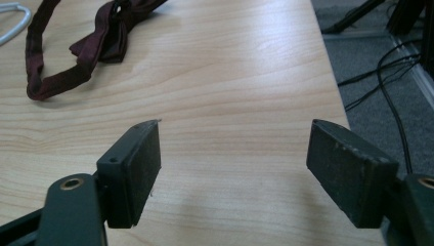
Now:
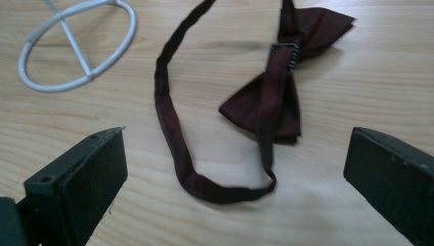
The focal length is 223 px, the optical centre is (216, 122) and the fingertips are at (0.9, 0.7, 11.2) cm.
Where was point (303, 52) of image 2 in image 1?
[134, 9]
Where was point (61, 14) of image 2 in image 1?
out of view
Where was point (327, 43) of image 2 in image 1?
[151, 3]
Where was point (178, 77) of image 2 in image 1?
[53, 43]
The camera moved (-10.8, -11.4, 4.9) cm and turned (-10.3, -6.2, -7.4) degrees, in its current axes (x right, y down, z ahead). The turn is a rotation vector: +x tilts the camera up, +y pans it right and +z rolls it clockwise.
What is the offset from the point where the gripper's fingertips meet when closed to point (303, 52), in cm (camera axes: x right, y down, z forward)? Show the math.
In image 1: (134, 9)
Lens distortion: small
Without the rotation = (134, 9) rotated by (10.3, 6.2, 7.4) degrees = (171, -52)
Shift in x = 171 - 303 = -132 px
Pixels from centre = 171 - 216 = -45 px
Depth = (focal length * move right - pixels from centre * move ahead) / shift = (223 * (-10.8) - (-45) * 4.9) / (-132) = (-2408.4 - (-220.5)) / (-132) = -2187.9 / (-132) = 16.6 cm
Right of the camera = (x - centre x) * depth / focal length = (303 - 216) * 16.6 / 223 = 6.5 cm
Down from the camera = (y - centre y) * depth / focal length = (52 - 122) * 16.6 / 223 = -5.2 cm
From the fingertips = (right, down, depth) - fingertips = (6.5, -5.2, 16.6) - (0.9, 0.7, 11.2) = (5.6, -5.9, 5.4) cm
Between the fingers? no
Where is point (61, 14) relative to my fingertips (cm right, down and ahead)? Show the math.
In image 1: out of view, so can't triangulate
Estimated depth ~ 22.5 cm
Right of the camera ~ -15.8 cm
Down from the camera ~ -11.0 cm
From the fingertips = (right, down, depth) - fingertips = (-15.8, -11.0, 22.5) - (0.9, 0.7, 11.2) = (-16.7, -11.7, 11.3) cm
Between the fingers? no
